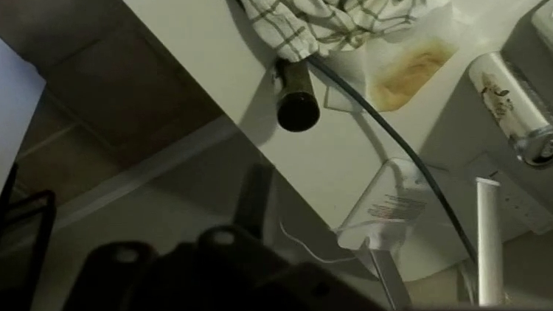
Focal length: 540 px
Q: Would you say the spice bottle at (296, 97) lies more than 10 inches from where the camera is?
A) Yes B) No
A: A
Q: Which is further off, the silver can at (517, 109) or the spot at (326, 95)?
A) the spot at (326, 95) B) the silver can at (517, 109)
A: A
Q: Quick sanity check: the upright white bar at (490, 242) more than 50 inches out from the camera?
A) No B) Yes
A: A
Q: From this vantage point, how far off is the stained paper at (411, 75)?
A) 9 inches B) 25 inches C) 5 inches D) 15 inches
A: B
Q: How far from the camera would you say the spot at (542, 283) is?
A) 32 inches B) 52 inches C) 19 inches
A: A
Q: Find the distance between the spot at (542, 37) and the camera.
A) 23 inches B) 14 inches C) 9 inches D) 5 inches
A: A
